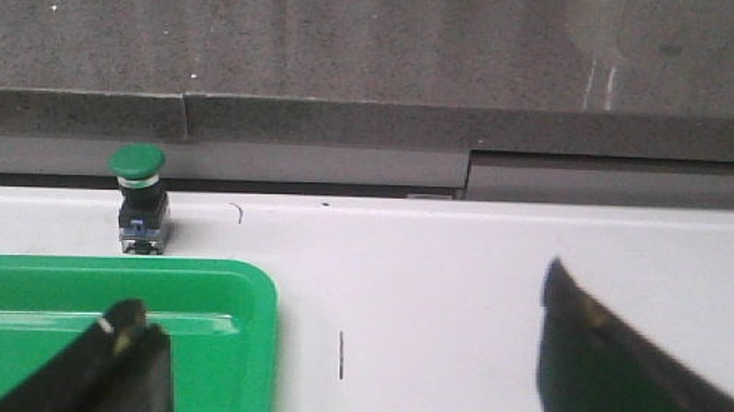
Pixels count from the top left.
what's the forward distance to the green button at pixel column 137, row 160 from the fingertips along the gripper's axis Estimated 37.5 cm.
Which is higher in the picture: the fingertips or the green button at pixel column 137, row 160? In the picture, the green button at pixel column 137, row 160 appears higher than the fingertips.
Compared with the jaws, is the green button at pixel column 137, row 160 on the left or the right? Left, no doubt.
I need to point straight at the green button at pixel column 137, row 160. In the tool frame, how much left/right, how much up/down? Shift 14.4 cm to the left and 11.7 cm down.
